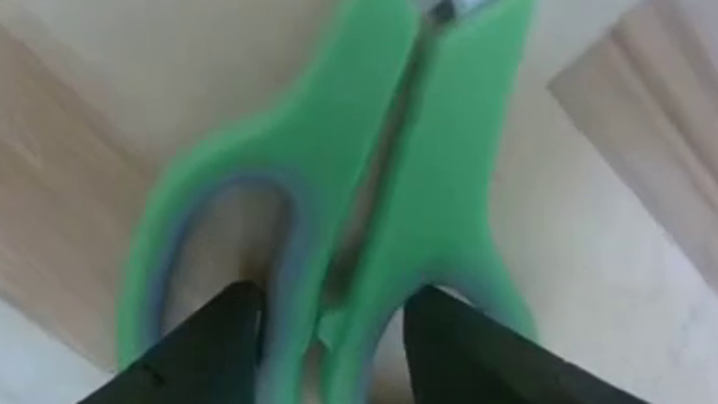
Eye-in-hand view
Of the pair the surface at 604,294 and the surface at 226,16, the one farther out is the surface at 604,294.
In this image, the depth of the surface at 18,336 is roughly 108 mm.
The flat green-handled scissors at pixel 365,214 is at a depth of 107 mm.
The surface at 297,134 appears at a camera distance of 97 mm.
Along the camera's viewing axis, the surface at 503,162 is 110 mm out.
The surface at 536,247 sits 118 mm from the camera.
